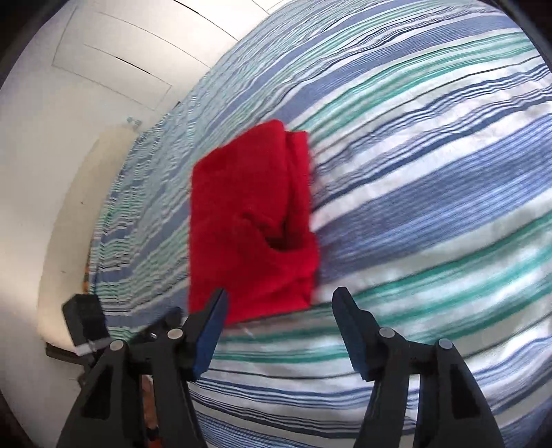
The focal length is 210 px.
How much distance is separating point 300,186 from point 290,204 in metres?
0.020

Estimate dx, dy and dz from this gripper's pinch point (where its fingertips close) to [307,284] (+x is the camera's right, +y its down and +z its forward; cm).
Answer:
(2.3, 0.2, 3.7)

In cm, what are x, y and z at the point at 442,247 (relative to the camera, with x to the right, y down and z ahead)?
(10.4, 0.7, 10.4)

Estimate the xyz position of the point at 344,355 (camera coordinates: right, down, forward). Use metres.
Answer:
(0.047, 0.083, 0.126)

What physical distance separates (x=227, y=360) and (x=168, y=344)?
0.161 metres

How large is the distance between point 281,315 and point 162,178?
703 mm

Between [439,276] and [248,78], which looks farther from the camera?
[248,78]

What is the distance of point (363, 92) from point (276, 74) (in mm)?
228

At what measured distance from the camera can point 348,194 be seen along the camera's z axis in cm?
16.9

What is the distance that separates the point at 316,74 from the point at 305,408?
14.93 inches

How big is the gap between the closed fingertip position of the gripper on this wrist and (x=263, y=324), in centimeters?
7.2

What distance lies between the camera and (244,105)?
36.1 centimetres

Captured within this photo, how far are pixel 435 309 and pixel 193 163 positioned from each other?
0.516 metres

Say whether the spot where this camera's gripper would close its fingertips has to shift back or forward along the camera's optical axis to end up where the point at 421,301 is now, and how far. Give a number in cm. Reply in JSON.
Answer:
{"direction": "back", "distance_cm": 2.6}

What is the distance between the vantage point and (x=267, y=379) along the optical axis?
16.0 centimetres

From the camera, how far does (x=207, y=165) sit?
0.270 metres

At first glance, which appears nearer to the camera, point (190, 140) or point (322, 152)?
point (322, 152)

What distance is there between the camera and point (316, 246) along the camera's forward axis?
6.89 inches

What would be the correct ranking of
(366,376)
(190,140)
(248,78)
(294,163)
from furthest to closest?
(190,140)
(248,78)
(294,163)
(366,376)

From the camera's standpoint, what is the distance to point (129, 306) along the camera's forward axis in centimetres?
59.1

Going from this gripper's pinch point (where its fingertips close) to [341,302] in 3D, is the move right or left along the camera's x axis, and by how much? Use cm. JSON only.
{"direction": "right", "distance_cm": 3.0}

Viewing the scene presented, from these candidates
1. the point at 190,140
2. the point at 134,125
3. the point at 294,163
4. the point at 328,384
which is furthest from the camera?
the point at 134,125

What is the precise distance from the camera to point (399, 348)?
61 millimetres

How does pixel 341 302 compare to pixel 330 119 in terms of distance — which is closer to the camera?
pixel 341 302

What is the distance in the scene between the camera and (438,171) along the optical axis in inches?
4.53

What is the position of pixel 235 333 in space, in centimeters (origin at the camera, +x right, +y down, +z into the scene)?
(-4.4, 10.2, 20.4)

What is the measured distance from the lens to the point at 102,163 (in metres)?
1.035
